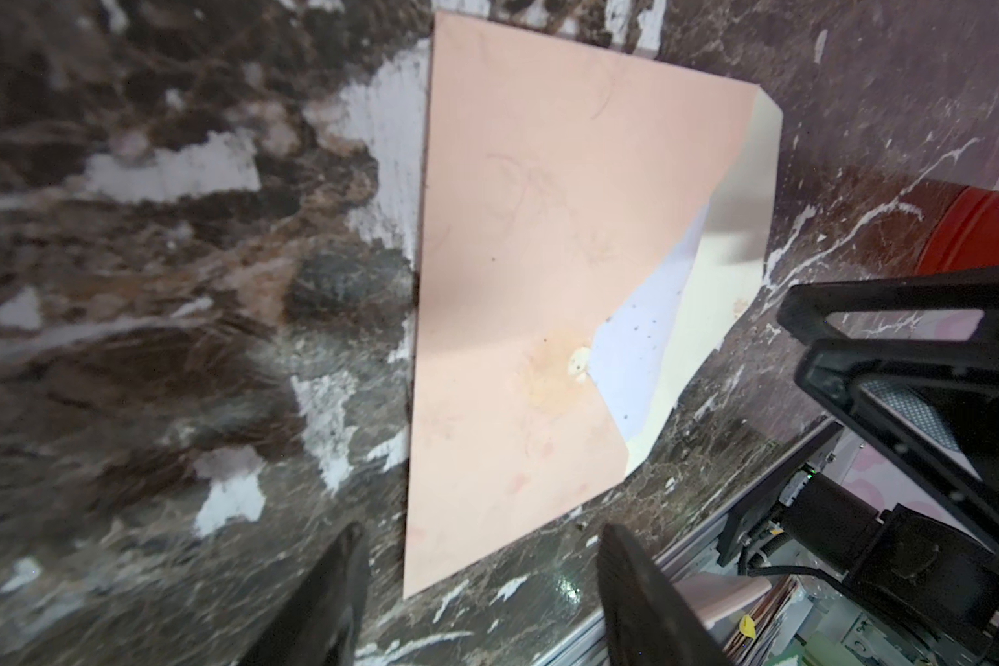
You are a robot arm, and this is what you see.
Q: Shift needed to aim at the smooth peach envelope at <583, 147>, excluding any forward motion?
A: 2.9 cm to the right, then 6.9 cm up
Q: How far should the end effector advance along its axis to be level with the smooth peach envelope at <583, 147>?
A: Roughly 6.0 cm
